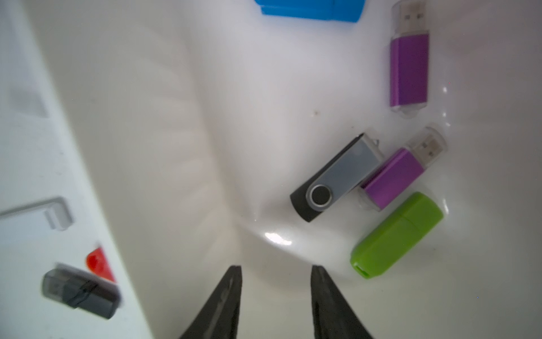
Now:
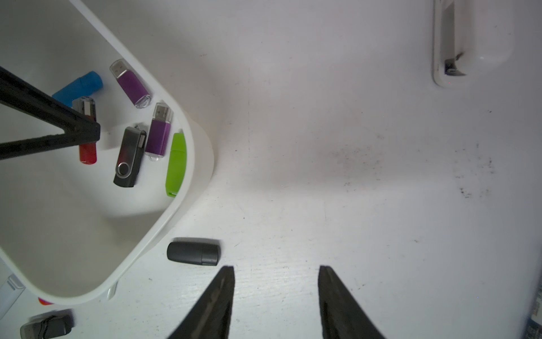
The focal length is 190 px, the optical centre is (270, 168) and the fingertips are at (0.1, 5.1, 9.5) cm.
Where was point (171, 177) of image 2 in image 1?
[372, 249]
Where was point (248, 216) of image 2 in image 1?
out of view
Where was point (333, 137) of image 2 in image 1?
out of view
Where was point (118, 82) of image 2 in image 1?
[393, 44]
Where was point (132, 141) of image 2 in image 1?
[360, 166]
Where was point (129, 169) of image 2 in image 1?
[329, 201]
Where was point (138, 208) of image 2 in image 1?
[294, 248]
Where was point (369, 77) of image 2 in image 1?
out of view
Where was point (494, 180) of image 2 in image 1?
out of view
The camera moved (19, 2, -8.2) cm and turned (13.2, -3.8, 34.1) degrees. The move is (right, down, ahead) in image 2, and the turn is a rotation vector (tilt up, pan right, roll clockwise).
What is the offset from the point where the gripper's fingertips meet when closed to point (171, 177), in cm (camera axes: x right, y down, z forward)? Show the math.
Same point in image 1: (372, 249)
Lens distortion: small
With the camera's turn undone = (372, 249) rotated by (-13.2, 3.8, -34.1) degrees = (445, 219)
Parallax in x = 445 - 171 = 274 px
Pixels from centre = 445 - 270 = 175 px
Depth = (focal length * move right - pixels from centre * move ahead) / parallax = (190 * 19 - 175 * (-8.2)) / 274 = (3610 - (-1435)) / 274 = 5045 / 274 = 18.4 cm
Right of the camera = (x - centre x) * depth / focal length = (171 - 270) * 18.4 / 190 = -9.6 cm
Down from the camera = (y - centre y) * depth / focal length = (177 - 168) * 18.4 / 190 = 0.9 cm
From the fingertips = (right, down, depth) - fingertips = (-9.6, 0.9, 18.4) - (0.1, 5.1, 9.5) = (-9.7, -4.2, 8.9) cm
If I closed now, would that point be between the fingertips? no
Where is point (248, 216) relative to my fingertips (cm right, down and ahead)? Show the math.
Same point in image 1: out of view, so can't triangulate
Estimated depth ≈ 18.7 cm
Right of the camera ≈ -2.1 cm
Down from the camera ≈ 4.3 cm
From the fingertips = (right, down, depth) - fingertips = (-2.1, 4.3, 18.7) - (0.1, 5.1, 9.5) = (-2.2, -0.8, 9.2) cm
If I closed now, would that point be between the fingertips? no
